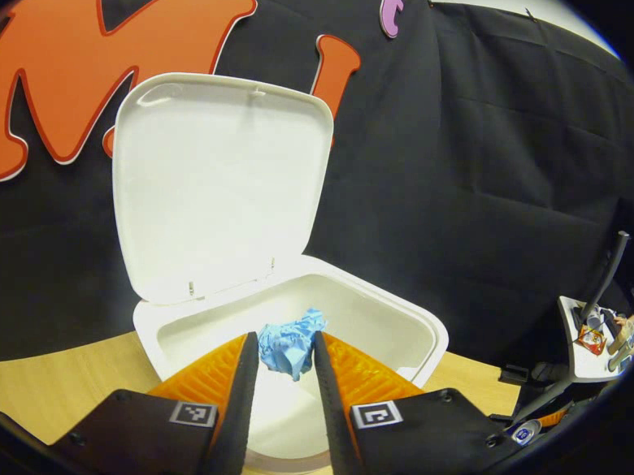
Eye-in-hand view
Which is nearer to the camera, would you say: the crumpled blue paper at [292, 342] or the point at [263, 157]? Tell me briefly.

Pretty sure it's the crumpled blue paper at [292, 342].

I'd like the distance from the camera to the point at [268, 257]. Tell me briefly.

Somewhere near 27.2 centimeters.

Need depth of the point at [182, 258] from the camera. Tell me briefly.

Roughly 18.8 centimeters from the viewpoint.

